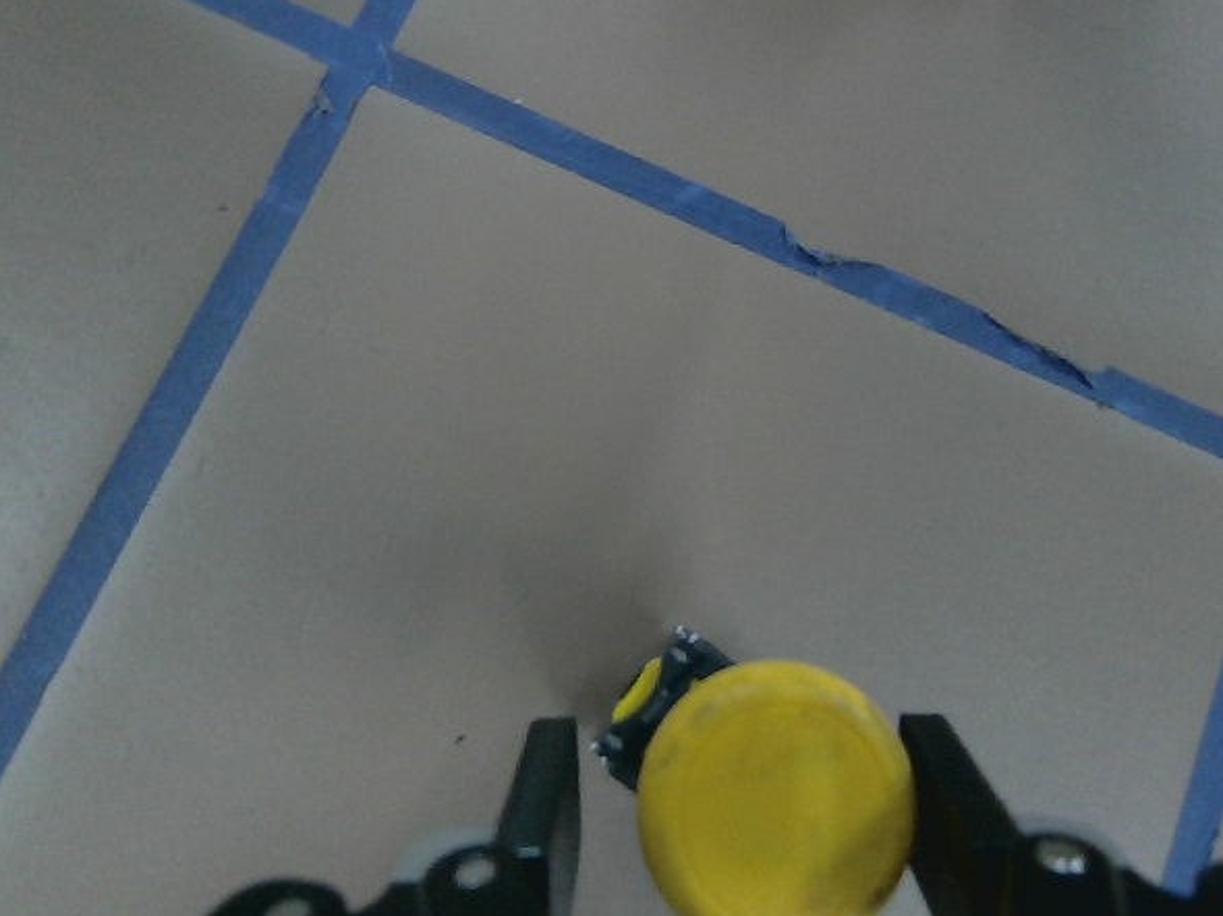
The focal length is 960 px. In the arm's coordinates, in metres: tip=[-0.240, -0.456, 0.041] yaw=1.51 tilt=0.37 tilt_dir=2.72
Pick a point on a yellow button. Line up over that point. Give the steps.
Yellow button: pixel (776, 784)
Where the gripper would land: (736, 769)
Offset right in the image ≈ 0.002 m
Offset up in the image ≈ 0.001 m
Image right, in the arm's axes = (cos(yaw), sin(yaw)) = (cos(1.51), sin(1.51)) = (0.061, 0.998)
Image up, in the arm's axes = (-sin(yaw), cos(yaw)) = (-0.998, 0.061)
Move = offset right × image right + offset up × image up = 0.002 × (0.061, 0.998) + 0.001 × (-0.998, 0.061) = (-0.001, 0.002) m
New position = tip + move = (-0.240, -0.456) + (-0.001, 0.002) = (-0.241, -0.454) m
Length of the move = √((-0.001)² + 0.002²) = 0.002 m
Already lined up (within 0.02 m)? 0.002 < 0.02, so yes
